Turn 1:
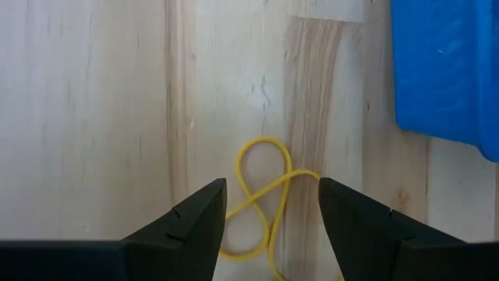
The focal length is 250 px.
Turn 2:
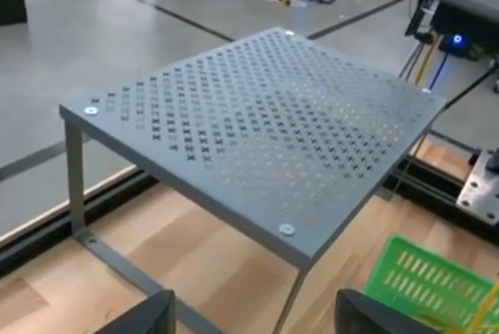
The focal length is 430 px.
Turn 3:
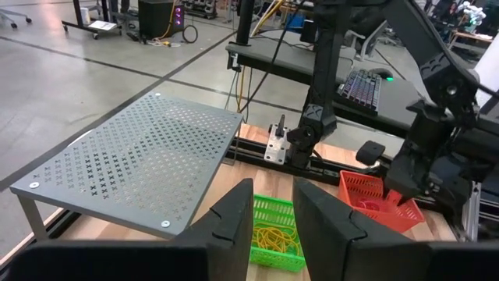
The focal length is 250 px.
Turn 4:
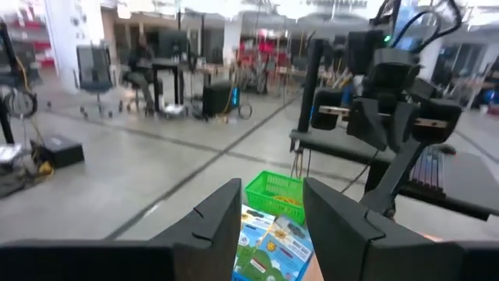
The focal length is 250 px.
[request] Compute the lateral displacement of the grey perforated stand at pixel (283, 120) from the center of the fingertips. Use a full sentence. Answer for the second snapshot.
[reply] The lateral offset of the grey perforated stand at pixel (283, 120) from the gripper fingertips is 0.040 m right.
